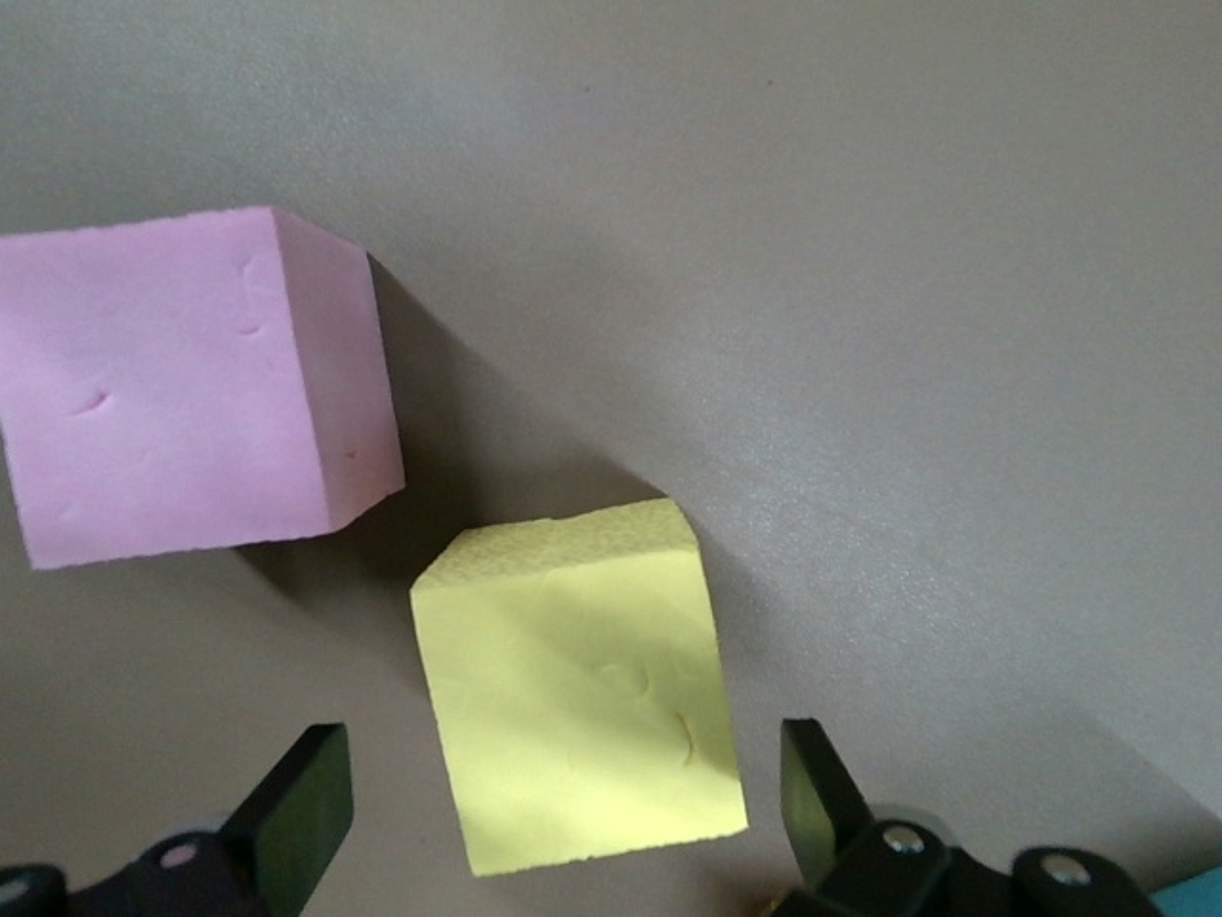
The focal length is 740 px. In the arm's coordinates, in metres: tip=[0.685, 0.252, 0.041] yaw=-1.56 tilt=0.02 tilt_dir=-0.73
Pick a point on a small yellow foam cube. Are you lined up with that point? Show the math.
Small yellow foam cube: at (577, 682)
Where the gripper would land: (566, 730)
Gap right in the picture ≈ 0.003 m
Gap up in the picture ≈ 0.016 m
Picture right, in the arm's axes = (cos(yaw), sin(yaw)) = (cos(-1.56), sin(-1.56)) = (0.011, -1.000)
Picture up, in the arm's axes = (-sin(yaw), cos(yaw)) = (1.000, 0.011)
Move = gap right × picture right + gap up × picture up = 0.003 × (0.011, -1.000) + 0.016 × (1.000, 0.011) = (0.016, -0.003) m
Goal = tip + move = (0.685, 0.252) + (0.016, -0.003) = (0.701, 0.249) m
Distance to move = √(0.016² + (-0.003)²) = 0.016 m
Lined up (within 0.02 m)? 0.016 < 0.02, so yes
